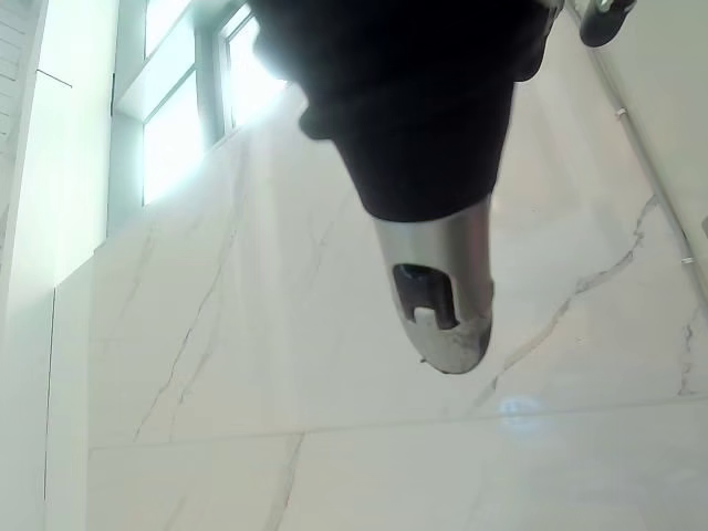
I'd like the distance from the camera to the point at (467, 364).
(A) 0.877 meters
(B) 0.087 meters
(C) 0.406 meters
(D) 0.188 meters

(B)

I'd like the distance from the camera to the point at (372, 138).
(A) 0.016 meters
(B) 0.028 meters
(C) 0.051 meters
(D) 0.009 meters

(C)

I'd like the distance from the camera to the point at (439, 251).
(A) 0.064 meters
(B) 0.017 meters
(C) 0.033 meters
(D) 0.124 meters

(A)

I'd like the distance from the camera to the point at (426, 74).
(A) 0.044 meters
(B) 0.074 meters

(A)

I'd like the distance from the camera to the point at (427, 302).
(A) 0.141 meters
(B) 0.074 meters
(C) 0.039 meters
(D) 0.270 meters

(B)

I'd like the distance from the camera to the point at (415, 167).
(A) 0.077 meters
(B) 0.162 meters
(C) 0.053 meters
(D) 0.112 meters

(C)

